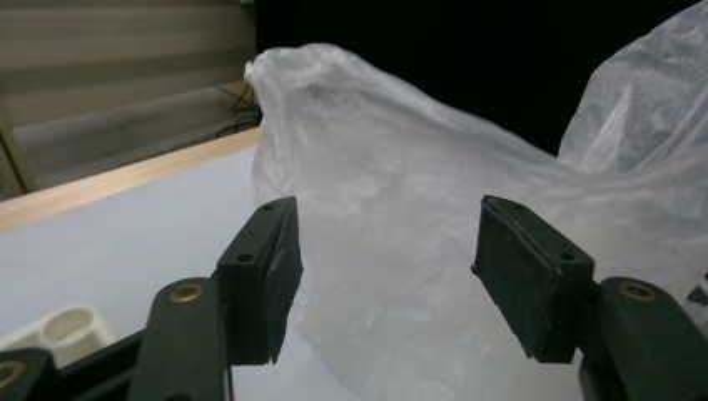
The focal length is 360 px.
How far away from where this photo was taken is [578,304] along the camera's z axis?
6.9 centimetres

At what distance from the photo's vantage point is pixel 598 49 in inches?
26.91

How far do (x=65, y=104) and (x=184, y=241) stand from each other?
1.272 metres

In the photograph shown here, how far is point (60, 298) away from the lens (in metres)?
0.237

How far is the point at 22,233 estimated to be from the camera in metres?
0.273

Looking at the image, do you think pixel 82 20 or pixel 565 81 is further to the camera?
pixel 82 20

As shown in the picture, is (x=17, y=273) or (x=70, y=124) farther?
(x=70, y=124)

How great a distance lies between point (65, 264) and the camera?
0.258m

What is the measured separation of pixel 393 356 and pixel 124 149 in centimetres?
157.2

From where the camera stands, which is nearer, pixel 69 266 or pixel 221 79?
pixel 69 266

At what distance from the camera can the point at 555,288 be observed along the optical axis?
6.9cm

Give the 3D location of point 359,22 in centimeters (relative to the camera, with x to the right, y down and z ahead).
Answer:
(1.5, -50.1, 101.6)

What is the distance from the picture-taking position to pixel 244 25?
1.574m

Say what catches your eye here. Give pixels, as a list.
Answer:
- bag (393,208)

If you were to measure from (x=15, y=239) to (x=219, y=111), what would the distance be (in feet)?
5.443

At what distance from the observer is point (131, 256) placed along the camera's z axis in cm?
27.4

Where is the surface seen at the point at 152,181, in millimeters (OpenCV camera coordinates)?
(-196, -19, 350)

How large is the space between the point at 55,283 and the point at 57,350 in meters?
0.140
